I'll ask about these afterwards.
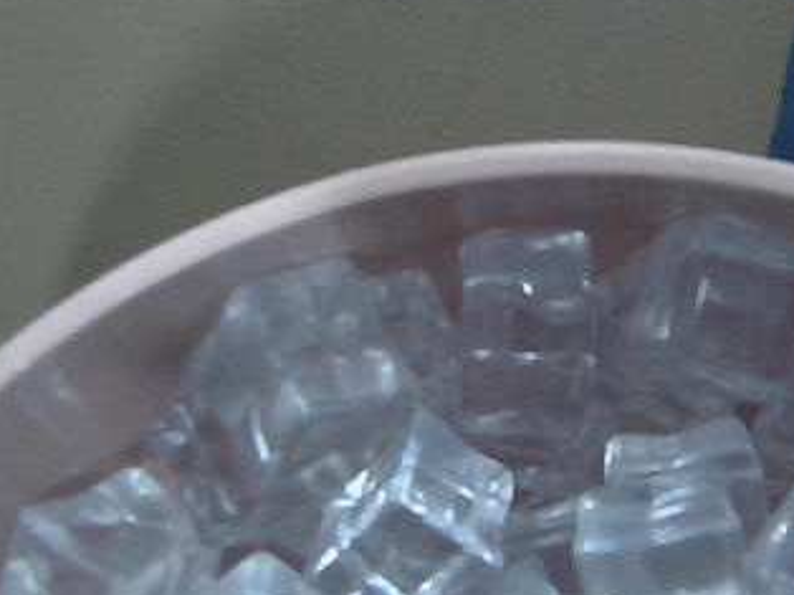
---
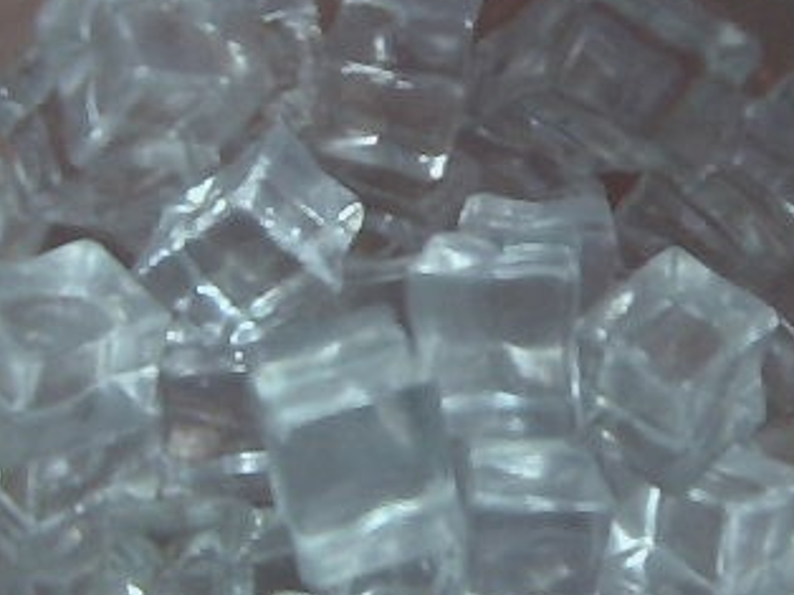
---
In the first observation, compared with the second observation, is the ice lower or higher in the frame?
Lower

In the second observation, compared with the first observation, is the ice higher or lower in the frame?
Higher

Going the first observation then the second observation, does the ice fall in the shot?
No

